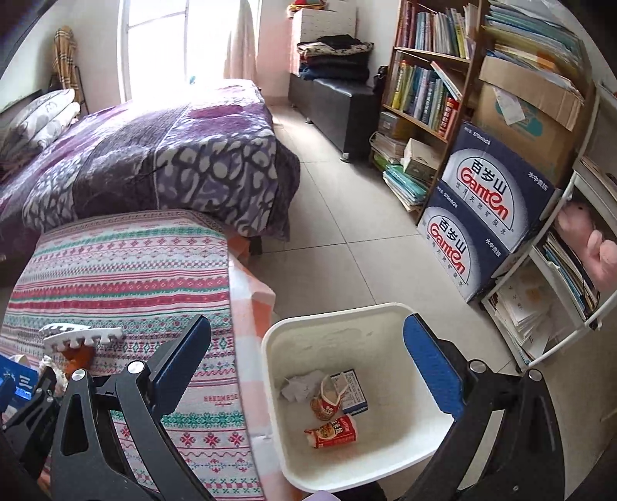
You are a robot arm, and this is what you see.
Relative to the camera, the dark bench seen at (339, 100) sits at a depth of 103.0 centimetres.
distance from the torn cup-like wrapper seen at (328, 401) to the red packet seen at (331, 431) is roughly 6.5 centimetres
Between the spot at (284, 142) and the red packet seen at (331, 431), the one closer to the camera is the red packet seen at (331, 431).
